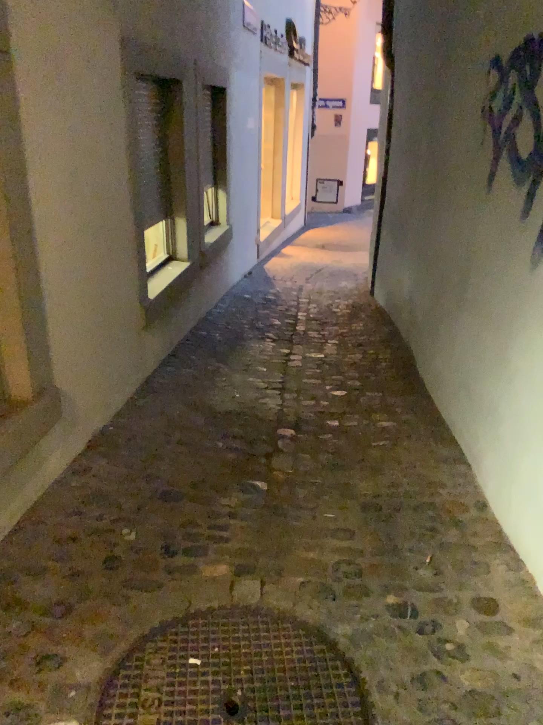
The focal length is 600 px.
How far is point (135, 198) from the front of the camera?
321 centimetres

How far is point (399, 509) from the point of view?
2340 millimetres

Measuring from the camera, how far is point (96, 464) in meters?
2.55

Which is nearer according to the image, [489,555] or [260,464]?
[489,555]

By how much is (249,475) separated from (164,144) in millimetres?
2292

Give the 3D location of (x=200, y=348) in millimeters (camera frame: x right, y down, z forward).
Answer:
(-477, -43, 4102)

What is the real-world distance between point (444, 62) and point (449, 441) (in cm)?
224

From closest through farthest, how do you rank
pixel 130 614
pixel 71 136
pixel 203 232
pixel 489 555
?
pixel 130 614
pixel 489 555
pixel 71 136
pixel 203 232

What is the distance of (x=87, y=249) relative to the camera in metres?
2.57

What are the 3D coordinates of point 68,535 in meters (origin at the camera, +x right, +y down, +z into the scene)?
(-0.71, 0.63, 2.10)

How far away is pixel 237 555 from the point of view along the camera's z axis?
2.08 meters

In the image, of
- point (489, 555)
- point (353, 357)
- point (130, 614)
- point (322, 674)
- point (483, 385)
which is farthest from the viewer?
point (353, 357)

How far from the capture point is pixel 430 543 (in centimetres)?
214

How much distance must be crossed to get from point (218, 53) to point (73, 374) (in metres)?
3.11

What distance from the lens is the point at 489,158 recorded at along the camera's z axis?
103 inches

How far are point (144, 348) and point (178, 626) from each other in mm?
1952

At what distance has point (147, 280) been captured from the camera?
3.51 m

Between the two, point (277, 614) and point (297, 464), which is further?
point (297, 464)

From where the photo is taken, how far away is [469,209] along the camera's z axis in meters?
2.92

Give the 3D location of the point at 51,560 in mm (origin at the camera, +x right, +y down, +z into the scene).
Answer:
(-723, 679, 1972)

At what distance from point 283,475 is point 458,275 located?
137 cm

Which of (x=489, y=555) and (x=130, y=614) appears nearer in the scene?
(x=130, y=614)

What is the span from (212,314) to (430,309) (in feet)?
6.44
